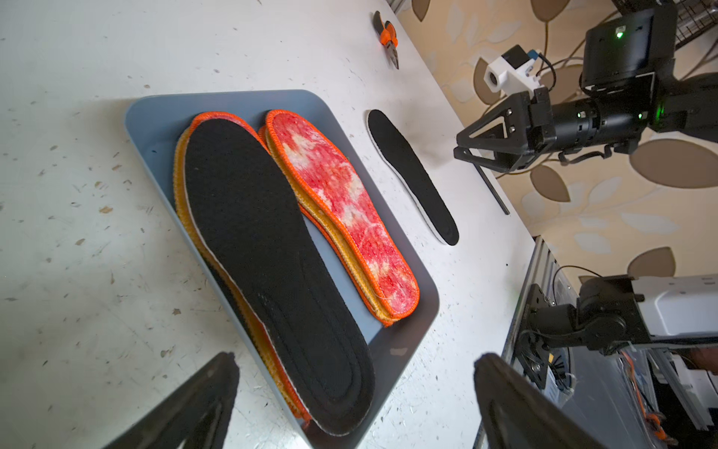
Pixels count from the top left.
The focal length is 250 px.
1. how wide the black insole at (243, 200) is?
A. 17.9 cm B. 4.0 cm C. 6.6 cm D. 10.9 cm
C.
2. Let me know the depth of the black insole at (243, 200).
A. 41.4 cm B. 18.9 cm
B.
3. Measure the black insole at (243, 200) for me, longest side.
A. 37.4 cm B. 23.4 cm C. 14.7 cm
B.
